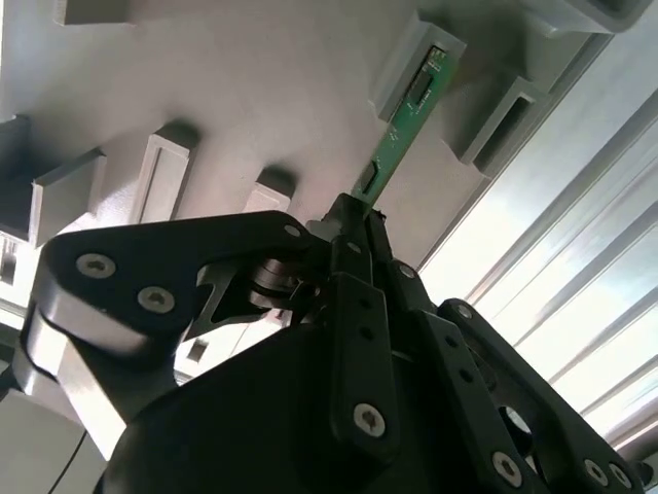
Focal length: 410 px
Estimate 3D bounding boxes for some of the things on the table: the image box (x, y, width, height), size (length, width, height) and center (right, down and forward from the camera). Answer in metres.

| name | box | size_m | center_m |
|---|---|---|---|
| gray plastic slot holder | [370, 12, 96, 109] | [0.037, 0.017, 0.026] | [0.028, -0.065, 0.150] |
| gray plastic slot holder | [458, 76, 88, 100] | [0.033, 0.015, 0.028] | [0.064, -0.049, 0.157] |

